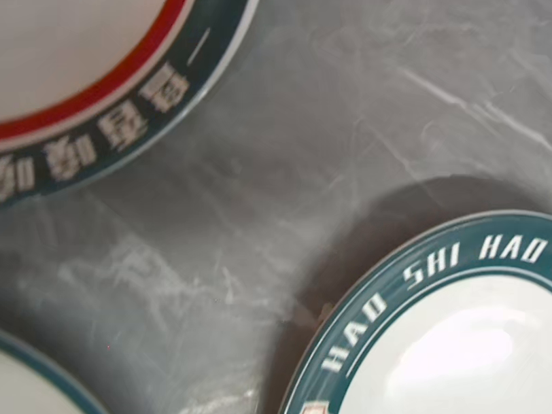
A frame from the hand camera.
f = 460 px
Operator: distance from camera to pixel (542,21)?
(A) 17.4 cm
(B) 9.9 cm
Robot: A
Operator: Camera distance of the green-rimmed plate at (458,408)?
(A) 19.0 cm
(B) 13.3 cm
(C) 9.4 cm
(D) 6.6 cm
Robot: A
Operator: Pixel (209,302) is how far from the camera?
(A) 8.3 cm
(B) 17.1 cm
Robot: B
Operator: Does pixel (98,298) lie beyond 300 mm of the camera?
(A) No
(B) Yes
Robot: A
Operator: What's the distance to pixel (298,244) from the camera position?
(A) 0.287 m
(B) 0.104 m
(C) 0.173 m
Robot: C
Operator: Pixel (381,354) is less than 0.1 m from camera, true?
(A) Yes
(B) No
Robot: B
